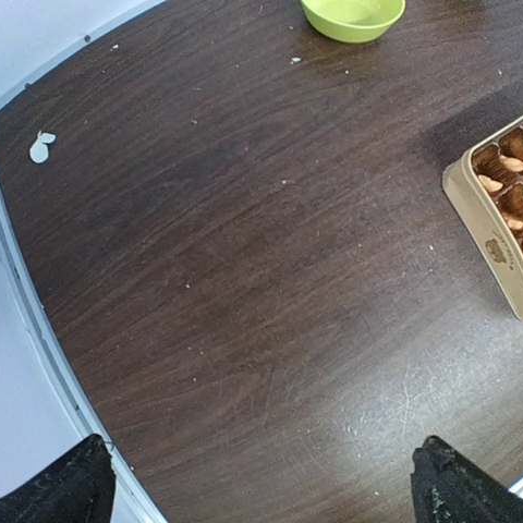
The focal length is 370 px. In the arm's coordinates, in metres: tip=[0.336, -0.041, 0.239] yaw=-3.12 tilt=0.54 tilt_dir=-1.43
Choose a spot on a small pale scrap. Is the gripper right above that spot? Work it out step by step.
Small pale scrap: pixel (39, 147)
Where the gripper would land: (280, 359)
Gap right in the picture ~ -0.269 m
Gap up in the picture ~ 0.219 m
Picture right, in the arm's axes = (cos(yaw), sin(yaw)) = (cos(-3.12), sin(-3.12)) = (-1.000, -0.022)
Picture up, in the arm's axes = (-sin(yaw), cos(yaw)) = (0.022, -1.000)
Move = gap right * picture right + gap up * picture up = -0.269 * (-1.000, -0.022) + 0.219 * (0.022, -1.000) = (0.274, -0.213) m
New position = tip + move = (0.336, -0.041) + (0.274, -0.213) = (0.610, -0.254) m
Length of the move = sqrt(0.274**2 + (-0.213)**2) = 0.347 m
Lined up (within 0.02 m)? 0.347 >= 0.02, so no
